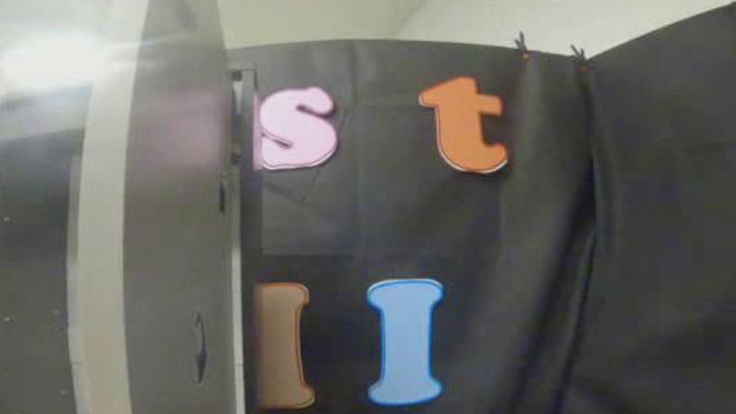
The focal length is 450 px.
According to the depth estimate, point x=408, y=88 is 99 centimetres from the camera.
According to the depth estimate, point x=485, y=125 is 97 centimetres from the camera.
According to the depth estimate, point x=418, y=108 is 98 centimetres from the camera.
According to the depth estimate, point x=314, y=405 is 87 centimetres from the camera.
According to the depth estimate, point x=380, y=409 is 87 centimetres from the camera.
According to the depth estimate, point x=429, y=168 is 96 centimetres from the camera.
